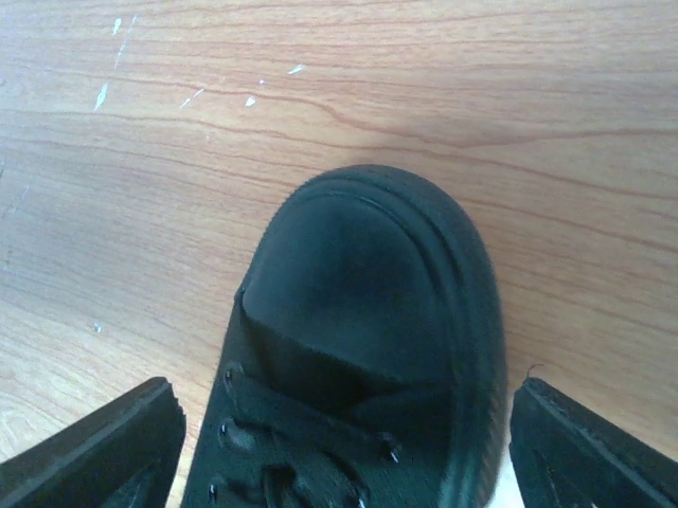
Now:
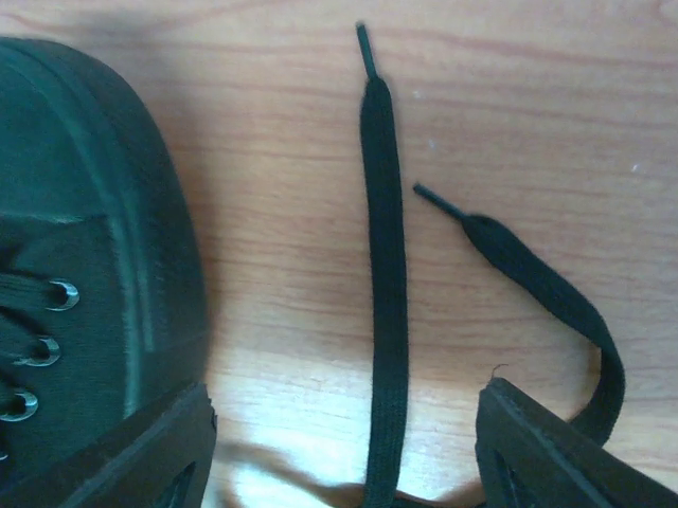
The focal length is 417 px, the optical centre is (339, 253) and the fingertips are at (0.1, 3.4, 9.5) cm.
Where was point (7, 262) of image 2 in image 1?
[345, 410]
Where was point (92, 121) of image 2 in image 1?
[464, 289]
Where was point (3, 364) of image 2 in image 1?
[314, 503]
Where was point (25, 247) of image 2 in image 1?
[364, 398]
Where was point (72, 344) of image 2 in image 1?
[381, 499]
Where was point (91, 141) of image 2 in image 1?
[457, 311]
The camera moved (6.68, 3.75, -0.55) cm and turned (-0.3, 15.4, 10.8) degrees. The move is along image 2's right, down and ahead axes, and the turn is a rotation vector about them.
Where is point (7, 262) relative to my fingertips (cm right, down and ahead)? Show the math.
Same point in image 1: (345, 410)
Lens distortion: small
With the camera's turn undone = (345, 410) rotated by (0.3, -15.4, -10.8) degrees = (262, 418)
Disparity in x = 262 - 7 = 255 px
Pixels from centre = 262 - 339 = -77 px
Depth = (focal length * move right - pixels from centre * move ahead) / disparity = (417 * 6.68 - (-77) * (-0.55)) / 255 = (2785.56 - 42.35) / 255 = 2743.21 / 255 = 10.8 cm
Right of the camera = (x - centre x) * depth / focal length = (7 - 339) * 10.8 / 417 = -8.6 cm
Down from the camera = (y - centre y) * depth / focal length = (262 - 253) * 10.8 / 417 = 0.2 cm
From the fingertips = (right, down, depth) - fingertips = (-8.6, 0.2, 10.8) - (0.1, 3.4, 9.5) = (-8.7, -3.2, 1.3) cm
Between the fingers? no
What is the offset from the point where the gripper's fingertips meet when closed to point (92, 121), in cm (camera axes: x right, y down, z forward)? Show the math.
Same point in image 1: (464, 289)
Lens distortion: small
With the camera's turn undone = (464, 289) rotated by (0.3, -15.4, -10.8) degrees = (353, 273)
Disparity in x = 353 - 92 = 261 px
Pixels from centre = 353 - 339 = 14 px
Depth = (focal length * move right - pixels from centre * move ahead) / disparity = (417 * 6.68 - 14 * (-0.55)) / 261 = (2785.56 - (-7.7)) / 261 = 2793.26 / 261 = 10.7 cm
Right of the camera = (x - centre x) * depth / focal length = (92 - 339) * 10.7 / 417 = -6.3 cm
Down from the camera = (y - centre y) * depth / focal length = (121 - 253) * 10.7 / 417 = -3.4 cm
From the fingertips = (right, down, depth) - fingertips = (-6.3, -3.4, 10.7) - (0.1, 3.4, 9.5) = (-6.4, -6.8, 1.2) cm
Between the fingers? no
